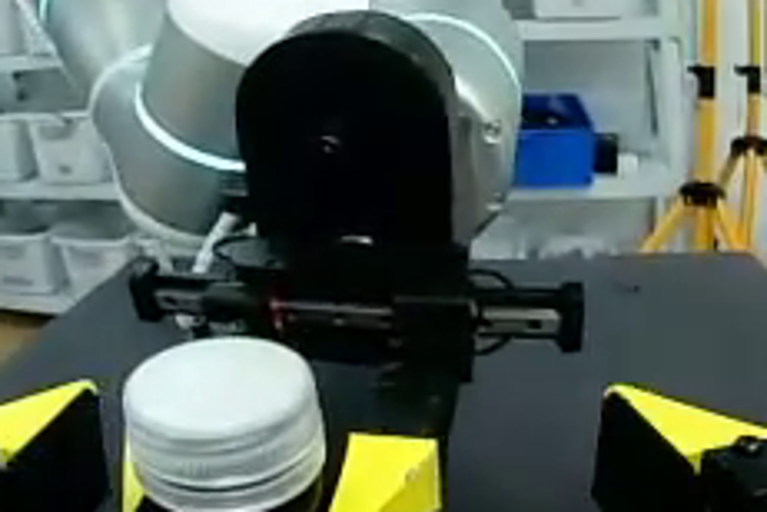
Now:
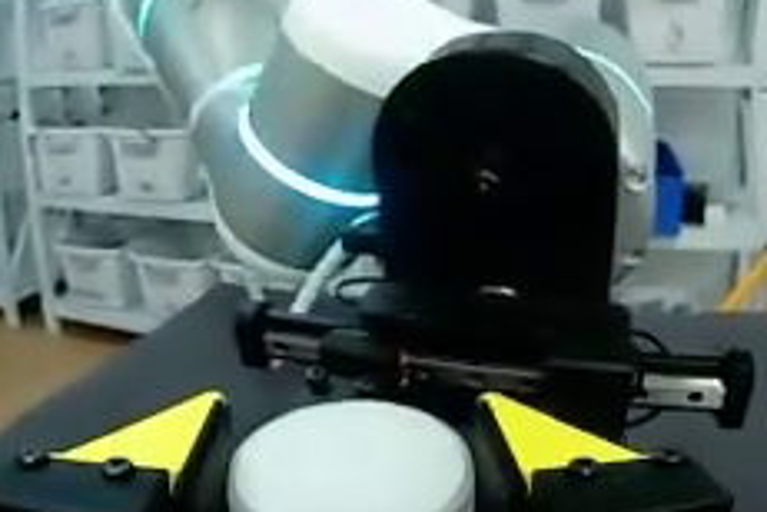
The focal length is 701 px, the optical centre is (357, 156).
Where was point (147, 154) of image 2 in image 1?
[64, 136]
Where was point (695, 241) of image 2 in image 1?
[609, 189]
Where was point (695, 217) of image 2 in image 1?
[608, 167]
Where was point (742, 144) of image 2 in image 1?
[652, 94]
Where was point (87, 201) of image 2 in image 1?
[9, 188]
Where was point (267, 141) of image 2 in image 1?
[159, 117]
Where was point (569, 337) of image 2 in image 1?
[414, 277]
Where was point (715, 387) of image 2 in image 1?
[551, 315]
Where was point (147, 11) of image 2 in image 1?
out of view
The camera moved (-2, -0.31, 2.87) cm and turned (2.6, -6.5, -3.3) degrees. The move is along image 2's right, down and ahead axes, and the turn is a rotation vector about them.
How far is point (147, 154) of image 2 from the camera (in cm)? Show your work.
Match in image 1: (64, 136)
Lens distortion: too large to triangulate
Depth by eye ≈ 204.9 cm
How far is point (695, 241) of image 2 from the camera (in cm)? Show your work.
Match in image 1: (609, 189)
Lens distortion: too large to triangulate
Depth by eye ≈ 167.6 cm
